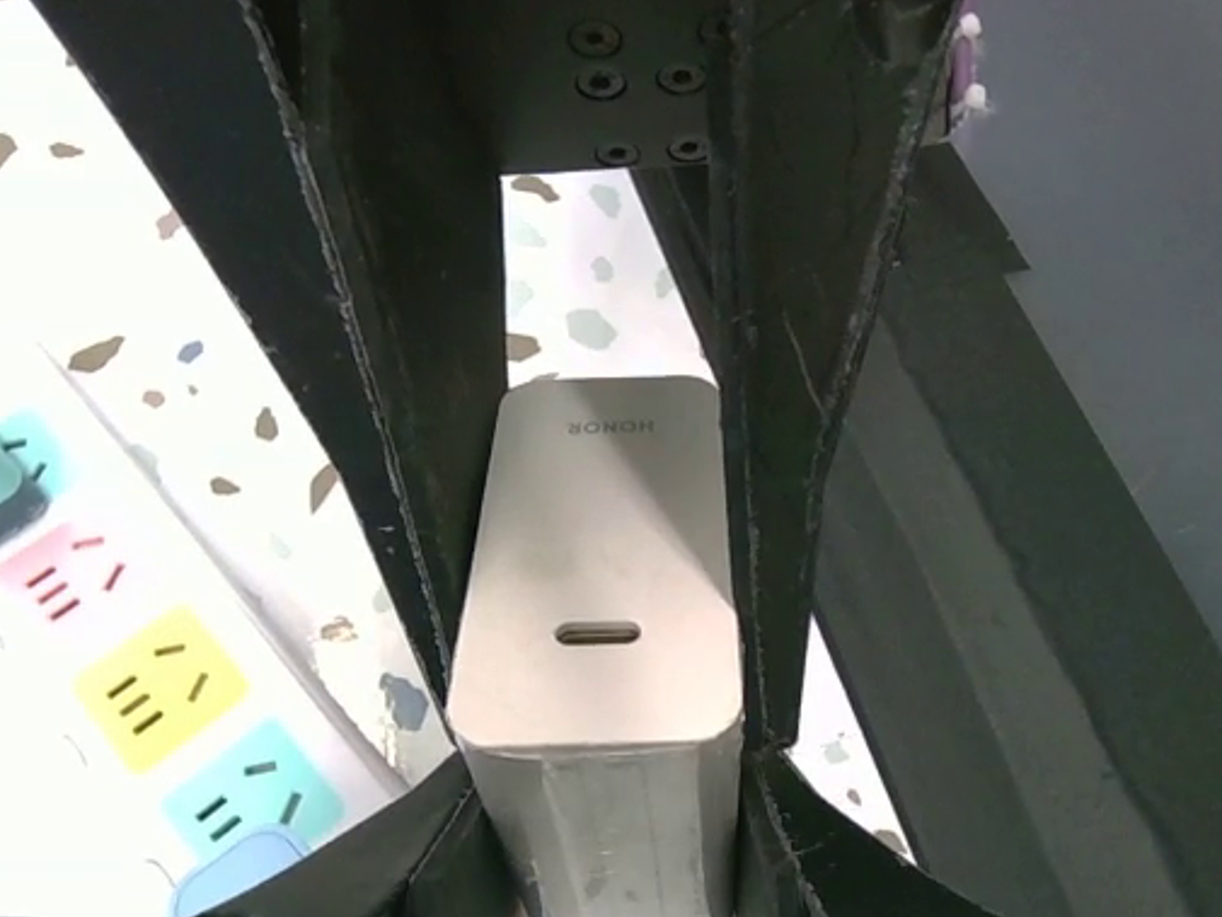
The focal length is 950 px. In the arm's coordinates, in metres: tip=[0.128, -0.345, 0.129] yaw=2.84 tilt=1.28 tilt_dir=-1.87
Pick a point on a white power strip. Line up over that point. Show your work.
White power strip: pixel (221, 758)
Going straight down, the gripper lands at: (628, 734)
Gap right in the picture ≈ -0.106 m
Gap up in the picture ≈ 0.017 m, after correcting for the viewing angle (in raw pixels, the point is below the landing spot)
Picture right, in the arm's axes = (cos(yaw), sin(yaw)) = (cos(2.84), sin(2.84)) = (-0.955, 0.297)
Picture up, in the arm's axes = (-sin(yaw), cos(yaw)) = (-0.297, -0.955)
Move = gap right * picture right + gap up * picture up = -0.106 * (-0.955, 0.297) + 0.017 * (-0.297, -0.955) = (0.096, -0.048) m
New position = tip + move = (0.128, -0.345) + (0.096, -0.048) = (0.224, -0.393) m
Distance to move = sqrt(0.096^2 + (-0.048)^2) = 0.107 m
Lined up before moving (within 0.02 m)? 0.107 >= 0.02, so no
